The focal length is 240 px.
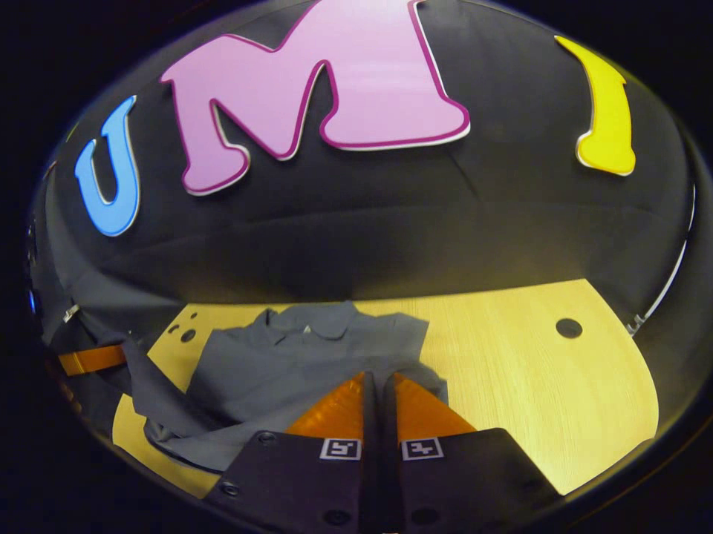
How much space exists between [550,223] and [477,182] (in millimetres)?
146

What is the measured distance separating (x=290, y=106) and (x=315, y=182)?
10.6 centimetres

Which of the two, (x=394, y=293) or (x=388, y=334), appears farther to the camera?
(x=394, y=293)

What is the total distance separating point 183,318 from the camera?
529mm

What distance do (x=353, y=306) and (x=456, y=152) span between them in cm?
32.4

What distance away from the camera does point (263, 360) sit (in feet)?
1.129

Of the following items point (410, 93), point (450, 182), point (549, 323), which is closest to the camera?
point (410, 93)

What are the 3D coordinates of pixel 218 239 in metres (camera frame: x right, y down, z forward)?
(-0.222, -0.051, 0.334)

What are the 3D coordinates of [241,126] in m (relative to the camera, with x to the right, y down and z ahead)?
(-0.132, -0.175, 0.196)

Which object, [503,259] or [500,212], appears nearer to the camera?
[500,212]

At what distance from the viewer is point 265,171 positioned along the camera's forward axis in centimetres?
24.2

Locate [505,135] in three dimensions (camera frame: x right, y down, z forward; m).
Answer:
(0.151, -0.160, 0.177)

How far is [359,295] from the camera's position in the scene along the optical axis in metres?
0.435

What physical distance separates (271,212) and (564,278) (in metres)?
0.528

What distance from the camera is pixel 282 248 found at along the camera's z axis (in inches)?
13.51

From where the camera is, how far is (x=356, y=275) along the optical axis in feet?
1.262

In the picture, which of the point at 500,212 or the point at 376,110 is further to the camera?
the point at 500,212

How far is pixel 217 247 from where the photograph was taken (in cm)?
35.0

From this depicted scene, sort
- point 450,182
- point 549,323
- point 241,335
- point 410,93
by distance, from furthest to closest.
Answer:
point 241,335 > point 549,323 > point 450,182 > point 410,93

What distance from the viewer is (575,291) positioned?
323mm

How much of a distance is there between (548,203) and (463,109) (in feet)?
0.597

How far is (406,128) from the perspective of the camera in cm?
19.2

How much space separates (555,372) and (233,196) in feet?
1.696
